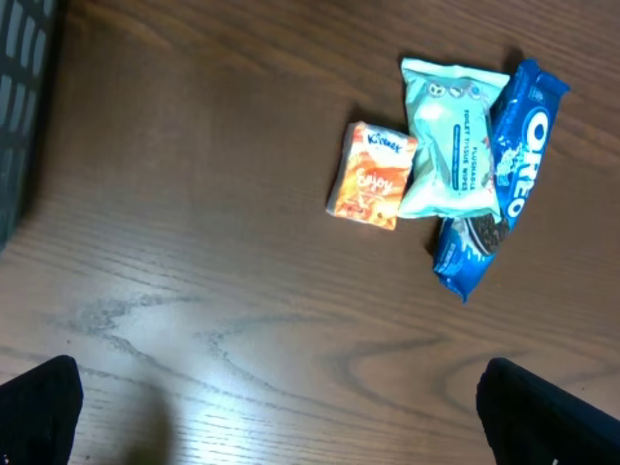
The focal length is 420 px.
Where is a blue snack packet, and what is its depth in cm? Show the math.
Position in the image: (525, 111)
Edges: (450, 288), (546, 72)
Apparent size = sqrt((546 - 450)^2 + (288 - 72)^2) = 236 px
Physical size ≈ 18.7 cm
Depth = focal length * physical size / apparent size = 420 * 18.7 / 236 = 33.3 cm
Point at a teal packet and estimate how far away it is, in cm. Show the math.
Position in the image: (452, 92)
Edges: (451, 217), (455, 66)
Apparent size = sqrt((455 - 451)^2 + (217 - 66)^2) = 151 px
Physical size ≈ 11.7 cm
Depth = focal length * physical size / apparent size = 420 * 11.7 / 151 = 32.5 cm
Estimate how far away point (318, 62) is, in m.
0.33
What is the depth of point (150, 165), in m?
0.32
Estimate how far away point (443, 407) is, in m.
0.38
